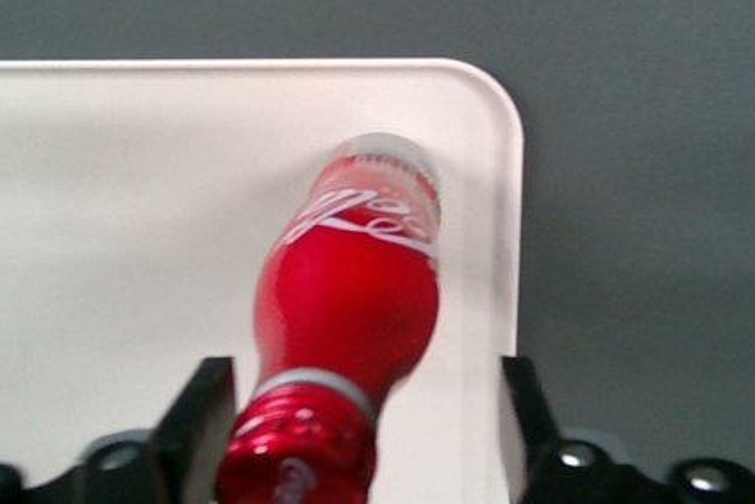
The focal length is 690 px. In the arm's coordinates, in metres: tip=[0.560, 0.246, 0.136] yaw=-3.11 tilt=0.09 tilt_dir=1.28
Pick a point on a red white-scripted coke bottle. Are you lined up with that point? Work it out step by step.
Red white-scripted coke bottle: pixel (352, 302)
Where the gripper would land: (357, 387)
Offset right in the image: about -0.003 m
Offset up in the image: about 0.013 m
Image right, in the arm's axes = (cos(yaw), sin(yaw)) = (cos(-3.11), sin(-3.11)) = (-1.000, -0.032)
Image up, in the arm's axes = (-sin(yaw), cos(yaw)) = (0.032, -1.000)
Move = offset right * image right + offset up * image up = -0.003 * (-1.000, -0.032) + 0.013 * (0.032, -1.000) = (0.003, -0.013) m
New position = tip + move = (0.560, 0.246) + (0.003, -0.013) = (0.563, 0.233) m
Distance to move = sqrt(0.003^2 + (-0.013)^2) = 0.013 m
Lined up (within 0.02 m)? 0.013 < 0.02, so yes
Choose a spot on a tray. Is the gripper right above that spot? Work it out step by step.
Tray: pixel (38, 240)
Where the gripper would land: (357, 387)
Offset right in the image: about -0.161 m
Offset up in the image: about -0.017 m (measured parallel to the ground, though from here the point appears above the landing spot)
Image right, in the arm's axes = (cos(yaw), sin(yaw)) = (cos(-3.11), sin(-3.11)) = (-1.000, -0.032)
Image up, in the arm's axes = (-sin(yaw), cos(yaw)) = (0.032, -1.000)
Move = offset right * image right + offset up * image up = -0.161 * (-1.000, -0.032) + (-0.017) * (0.032, -1.000) = (0.160, 0.022) m
New position = tip + move = (0.560, 0.246) + (0.160, 0.022) = (0.720, 0.268) m
Distance to move = sqrt(0.160^2 + 0.022^2) = 0.162 m
Lined up (within 0.02 m)? 0.162 >= 0.02, so no
